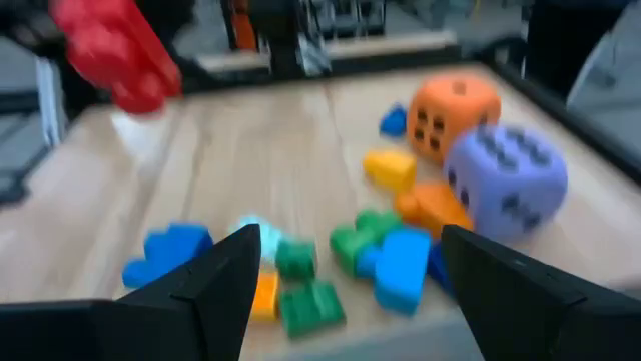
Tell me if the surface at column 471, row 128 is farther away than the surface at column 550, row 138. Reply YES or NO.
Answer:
NO.
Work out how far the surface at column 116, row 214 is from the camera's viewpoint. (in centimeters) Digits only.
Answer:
36.6
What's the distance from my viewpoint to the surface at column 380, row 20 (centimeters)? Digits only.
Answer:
205.5
